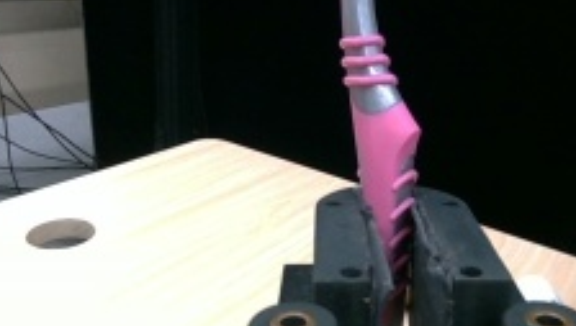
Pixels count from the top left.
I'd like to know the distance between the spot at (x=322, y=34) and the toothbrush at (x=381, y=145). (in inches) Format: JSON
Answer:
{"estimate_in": 41.8}
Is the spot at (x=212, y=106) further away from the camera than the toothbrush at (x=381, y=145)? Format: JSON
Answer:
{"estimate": true}
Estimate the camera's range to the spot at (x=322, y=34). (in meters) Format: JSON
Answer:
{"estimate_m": 1.127}
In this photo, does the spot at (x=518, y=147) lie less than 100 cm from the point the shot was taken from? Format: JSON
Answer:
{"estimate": true}
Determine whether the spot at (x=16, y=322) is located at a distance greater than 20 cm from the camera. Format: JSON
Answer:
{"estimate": true}
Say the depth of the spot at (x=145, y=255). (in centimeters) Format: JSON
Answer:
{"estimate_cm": 42.8}
